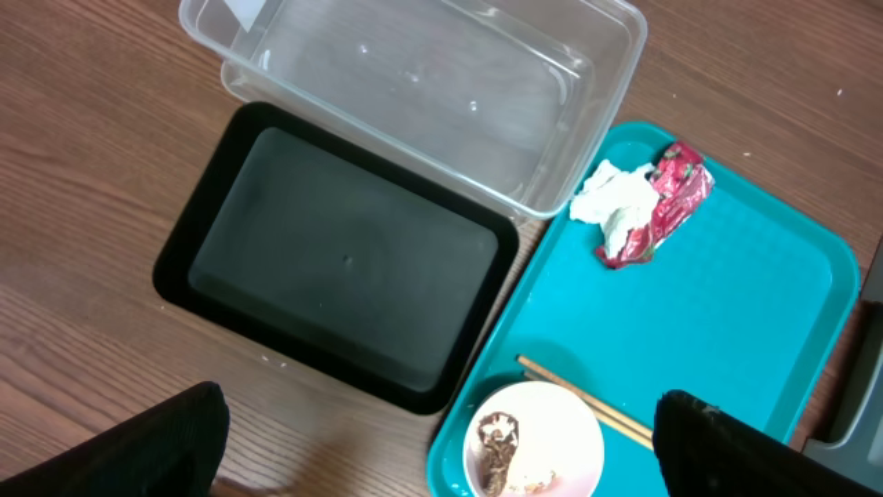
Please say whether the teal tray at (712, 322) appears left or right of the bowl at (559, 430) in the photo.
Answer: right
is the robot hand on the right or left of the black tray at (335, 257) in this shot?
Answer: right
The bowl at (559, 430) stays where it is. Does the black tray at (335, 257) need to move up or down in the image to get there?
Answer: down
